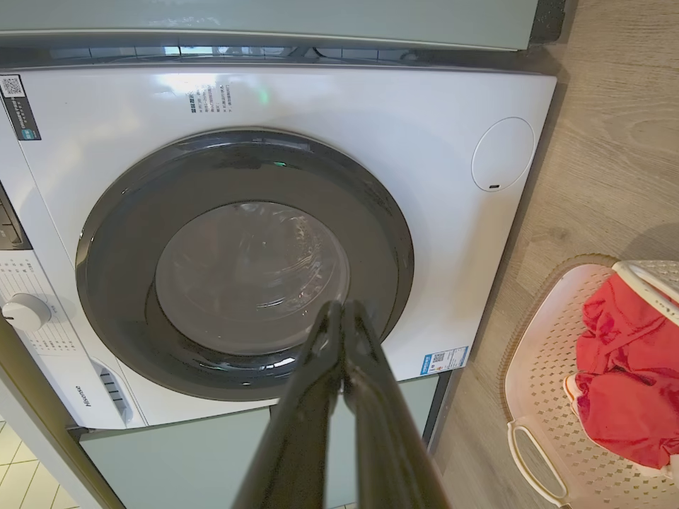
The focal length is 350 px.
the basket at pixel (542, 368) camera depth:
50cm
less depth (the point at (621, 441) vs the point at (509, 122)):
The point at (621, 441)
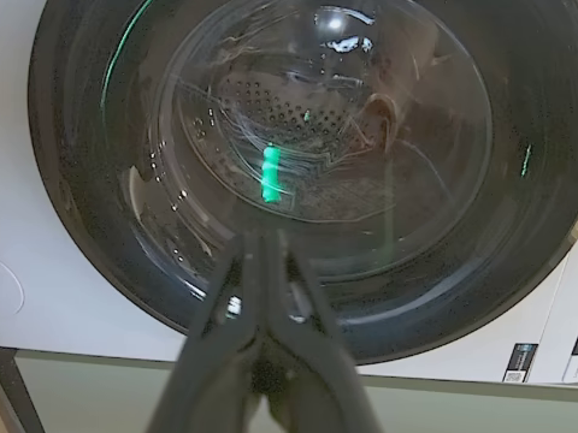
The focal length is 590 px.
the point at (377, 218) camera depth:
57cm
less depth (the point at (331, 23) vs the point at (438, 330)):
The point at (331, 23)
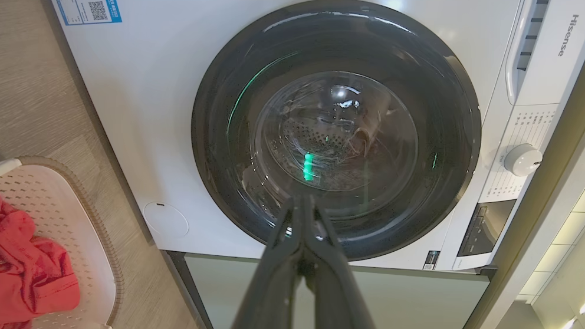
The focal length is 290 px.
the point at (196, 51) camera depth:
46cm
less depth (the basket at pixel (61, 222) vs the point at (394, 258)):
The basket at pixel (61, 222)
